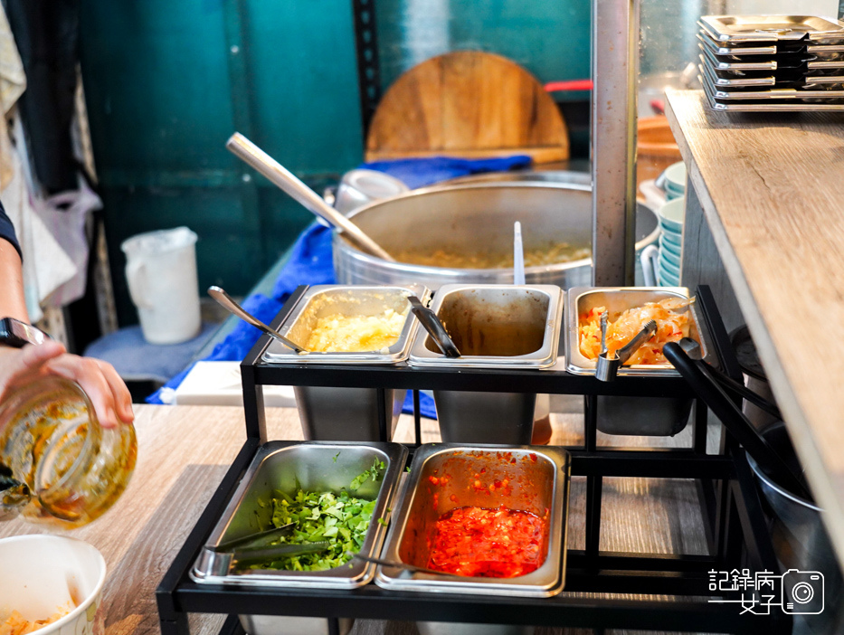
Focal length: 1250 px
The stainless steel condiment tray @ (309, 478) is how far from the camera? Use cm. 115.2
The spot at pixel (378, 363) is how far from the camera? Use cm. 114.0
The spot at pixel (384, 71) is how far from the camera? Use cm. 291.8
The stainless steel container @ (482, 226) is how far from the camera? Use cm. 194.8
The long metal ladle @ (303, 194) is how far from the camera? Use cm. 155.9
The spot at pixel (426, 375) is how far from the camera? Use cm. 112.5
